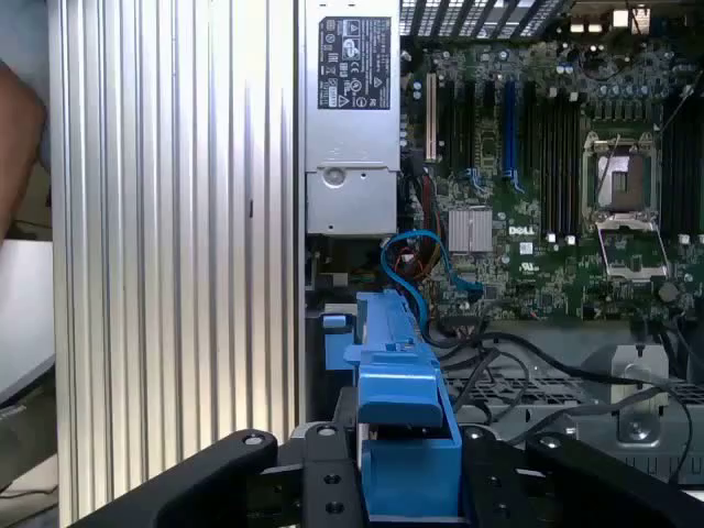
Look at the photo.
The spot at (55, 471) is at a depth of 57.0 cm.
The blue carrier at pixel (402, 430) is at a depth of 11.1 cm.
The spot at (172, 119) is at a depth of 44.8 cm.
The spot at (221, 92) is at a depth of 45.1 cm.
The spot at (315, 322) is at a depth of 31.6 cm.
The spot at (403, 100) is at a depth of 43.4 cm.
